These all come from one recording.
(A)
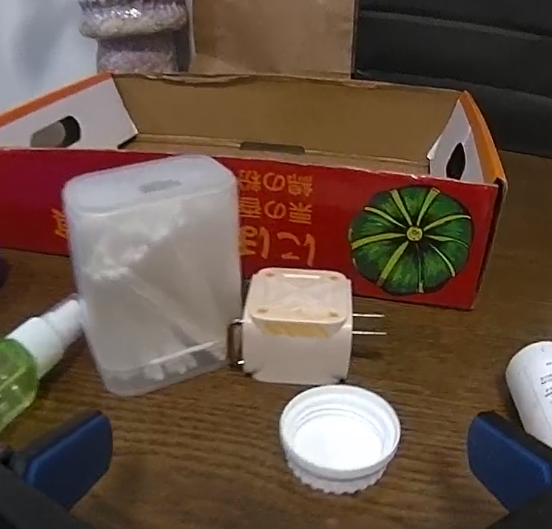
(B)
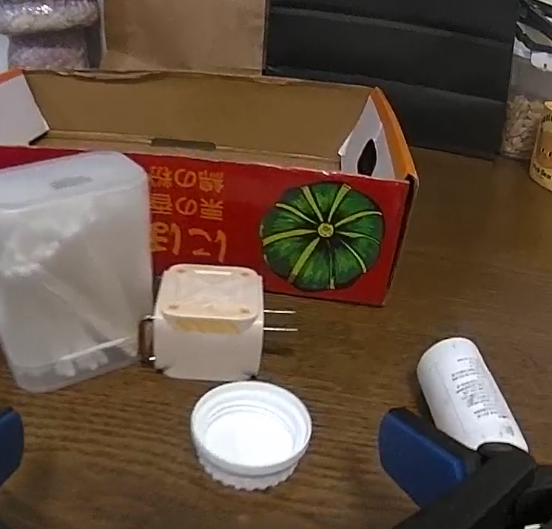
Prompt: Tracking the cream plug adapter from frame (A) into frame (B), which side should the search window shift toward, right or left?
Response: left

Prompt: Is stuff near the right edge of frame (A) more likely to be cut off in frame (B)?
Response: no

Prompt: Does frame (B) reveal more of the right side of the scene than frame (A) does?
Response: yes

